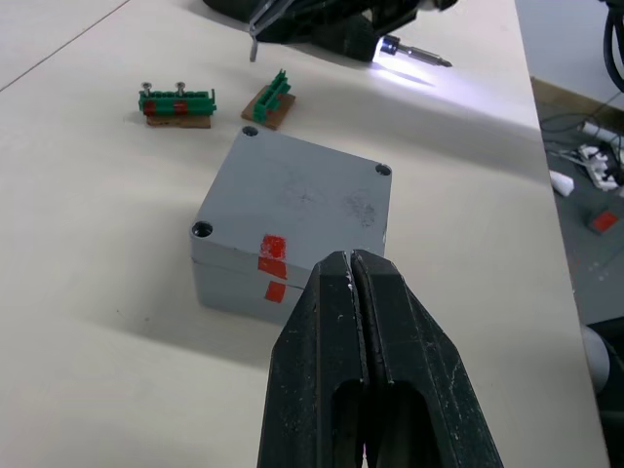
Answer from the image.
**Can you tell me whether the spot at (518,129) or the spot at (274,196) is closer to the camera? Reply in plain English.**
Pretty sure it's the spot at (274,196).

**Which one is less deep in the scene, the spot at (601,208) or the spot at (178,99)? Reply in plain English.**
The closer one is the spot at (178,99).

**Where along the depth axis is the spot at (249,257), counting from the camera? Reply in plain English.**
Its depth is about 138 millimetres.

